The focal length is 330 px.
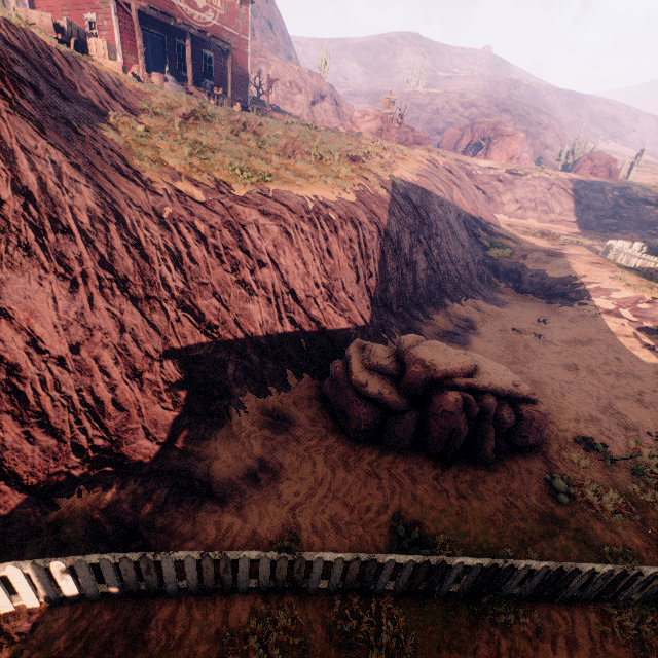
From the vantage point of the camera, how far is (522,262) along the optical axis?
20281 millimetres

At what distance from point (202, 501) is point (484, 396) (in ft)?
20.4

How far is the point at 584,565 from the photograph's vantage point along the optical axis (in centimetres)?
497

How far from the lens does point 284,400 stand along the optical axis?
8.49 metres

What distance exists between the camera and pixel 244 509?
5949 mm

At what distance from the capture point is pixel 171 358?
736cm

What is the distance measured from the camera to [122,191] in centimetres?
757

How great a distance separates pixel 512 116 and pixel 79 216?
7755 cm

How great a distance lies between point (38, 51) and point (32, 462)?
1148 centimetres

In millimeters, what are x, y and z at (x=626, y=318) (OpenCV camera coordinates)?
(14461, -524, 15984)

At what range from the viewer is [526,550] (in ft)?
19.4

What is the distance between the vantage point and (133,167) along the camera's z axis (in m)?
8.50

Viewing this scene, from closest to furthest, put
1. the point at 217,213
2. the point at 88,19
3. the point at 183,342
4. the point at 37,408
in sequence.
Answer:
1. the point at 37,408
2. the point at 183,342
3. the point at 217,213
4. the point at 88,19

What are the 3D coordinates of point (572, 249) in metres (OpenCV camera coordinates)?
(17.47, -5.73, 23.64)

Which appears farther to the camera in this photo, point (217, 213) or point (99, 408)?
point (217, 213)

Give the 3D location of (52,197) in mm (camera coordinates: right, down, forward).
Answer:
(-5224, -2481, 6227)

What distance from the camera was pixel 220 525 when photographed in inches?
222

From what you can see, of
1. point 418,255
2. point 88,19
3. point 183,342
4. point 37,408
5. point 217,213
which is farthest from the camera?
point 88,19

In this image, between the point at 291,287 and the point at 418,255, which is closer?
the point at 291,287

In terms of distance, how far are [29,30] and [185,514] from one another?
14233mm

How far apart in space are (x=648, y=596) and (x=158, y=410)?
361 inches

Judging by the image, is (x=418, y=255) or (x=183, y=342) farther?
(x=418, y=255)

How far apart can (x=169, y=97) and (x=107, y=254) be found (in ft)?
37.1
